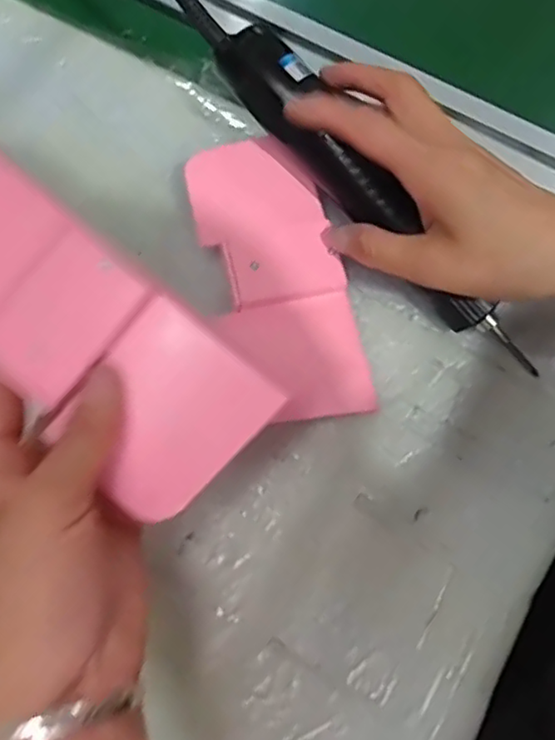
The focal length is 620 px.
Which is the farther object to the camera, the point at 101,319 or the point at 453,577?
the point at 453,577

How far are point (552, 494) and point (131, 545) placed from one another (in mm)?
215

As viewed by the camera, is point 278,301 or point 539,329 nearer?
point 278,301

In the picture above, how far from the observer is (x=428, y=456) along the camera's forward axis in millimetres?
327

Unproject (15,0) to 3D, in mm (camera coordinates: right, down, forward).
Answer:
(-182, -256, 400)

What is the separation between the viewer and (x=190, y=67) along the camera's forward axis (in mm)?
392

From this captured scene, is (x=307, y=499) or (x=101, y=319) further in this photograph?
(x=307, y=499)

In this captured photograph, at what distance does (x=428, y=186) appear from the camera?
0.906 feet

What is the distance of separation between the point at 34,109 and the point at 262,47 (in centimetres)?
15.8

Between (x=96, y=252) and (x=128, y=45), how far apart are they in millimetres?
232

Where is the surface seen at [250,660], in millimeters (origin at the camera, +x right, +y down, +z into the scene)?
(-13, 137, 307)

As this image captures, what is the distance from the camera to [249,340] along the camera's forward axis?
0.31 meters

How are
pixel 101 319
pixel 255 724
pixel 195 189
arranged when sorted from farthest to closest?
1. pixel 195 189
2. pixel 255 724
3. pixel 101 319

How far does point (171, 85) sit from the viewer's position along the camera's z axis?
384mm

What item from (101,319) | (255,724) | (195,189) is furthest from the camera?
(195,189)

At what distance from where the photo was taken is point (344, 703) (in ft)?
0.99

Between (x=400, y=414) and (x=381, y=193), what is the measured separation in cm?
11.7

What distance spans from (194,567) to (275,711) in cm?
7.3

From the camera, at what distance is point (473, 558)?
1.040 feet

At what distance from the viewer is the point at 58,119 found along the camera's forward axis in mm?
372

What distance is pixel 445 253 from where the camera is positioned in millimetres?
282

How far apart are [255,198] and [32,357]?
163 millimetres

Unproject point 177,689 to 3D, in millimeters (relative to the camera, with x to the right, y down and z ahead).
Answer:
(-47, 148, 302)
